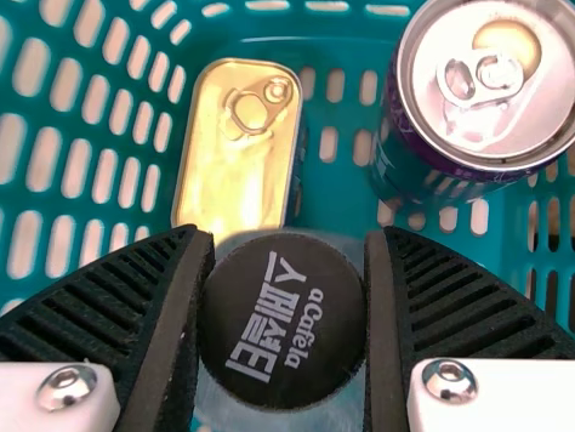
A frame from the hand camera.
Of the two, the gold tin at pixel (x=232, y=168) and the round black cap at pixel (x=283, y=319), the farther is the gold tin.
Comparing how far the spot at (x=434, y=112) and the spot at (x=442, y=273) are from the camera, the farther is the spot at (x=434, y=112).
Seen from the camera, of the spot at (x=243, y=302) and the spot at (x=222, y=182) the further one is the spot at (x=222, y=182).
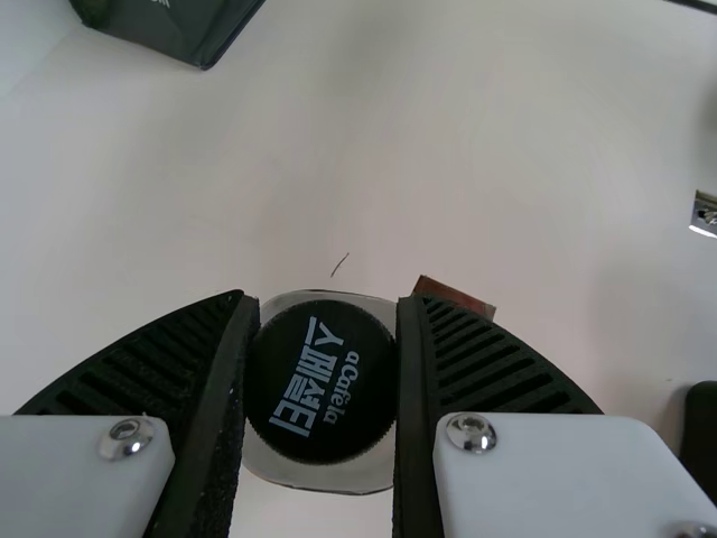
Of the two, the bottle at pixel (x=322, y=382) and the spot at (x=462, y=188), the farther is the spot at (x=462, y=188).
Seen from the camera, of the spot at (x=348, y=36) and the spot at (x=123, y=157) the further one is the spot at (x=348, y=36).
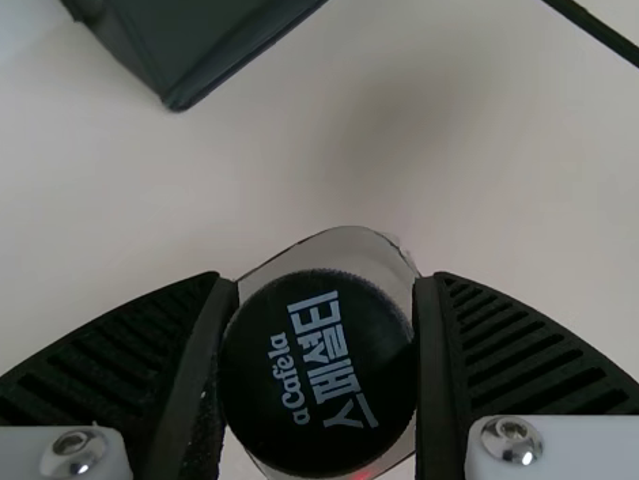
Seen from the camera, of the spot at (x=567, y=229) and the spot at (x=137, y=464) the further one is the spot at (x=567, y=229).
